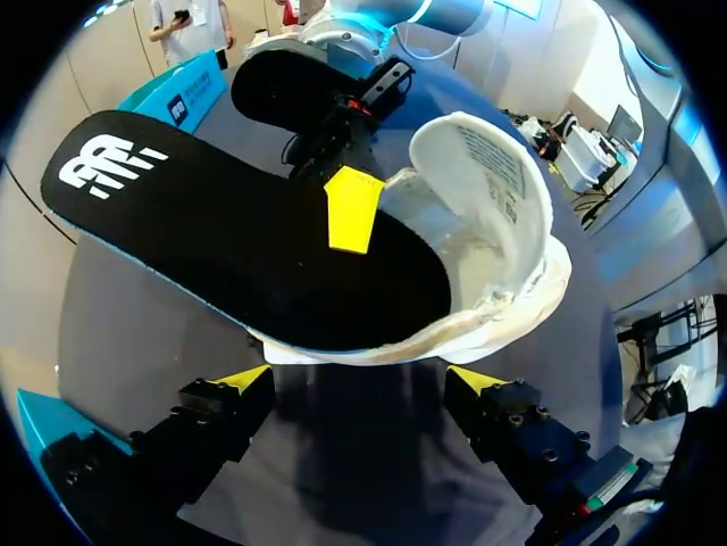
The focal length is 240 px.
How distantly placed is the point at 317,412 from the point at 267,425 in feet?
0.150

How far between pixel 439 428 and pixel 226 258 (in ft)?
0.626

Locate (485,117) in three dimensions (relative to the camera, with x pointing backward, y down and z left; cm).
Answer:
(-34.6, -31.3, -24.3)

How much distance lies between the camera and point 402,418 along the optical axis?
0.165m

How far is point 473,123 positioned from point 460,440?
0.218 meters

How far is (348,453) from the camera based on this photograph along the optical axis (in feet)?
0.503

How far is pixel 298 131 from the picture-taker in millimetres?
148

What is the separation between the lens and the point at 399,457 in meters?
0.152

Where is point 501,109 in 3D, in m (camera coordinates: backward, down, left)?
(-1.670, -1.699, -1.414)

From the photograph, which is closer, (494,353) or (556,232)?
(494,353)

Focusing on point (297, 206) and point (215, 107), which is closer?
point (297, 206)

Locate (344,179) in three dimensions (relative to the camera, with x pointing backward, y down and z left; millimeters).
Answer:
(-106, -46, 8)

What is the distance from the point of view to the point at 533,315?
143mm

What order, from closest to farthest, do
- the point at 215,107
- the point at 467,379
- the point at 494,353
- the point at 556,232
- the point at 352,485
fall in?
the point at 467,379 < the point at 352,485 < the point at 494,353 < the point at 556,232 < the point at 215,107

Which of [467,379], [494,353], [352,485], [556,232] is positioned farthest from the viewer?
[556,232]

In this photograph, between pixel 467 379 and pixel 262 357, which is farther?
pixel 262 357

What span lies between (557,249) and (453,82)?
53.9cm

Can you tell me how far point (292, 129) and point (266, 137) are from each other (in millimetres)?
205

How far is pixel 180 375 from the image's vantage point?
0.551 ft

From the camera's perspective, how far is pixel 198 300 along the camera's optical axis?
0.659ft

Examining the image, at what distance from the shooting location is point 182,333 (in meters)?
0.184

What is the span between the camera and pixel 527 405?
0.186 feet

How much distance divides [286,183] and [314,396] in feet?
0.505
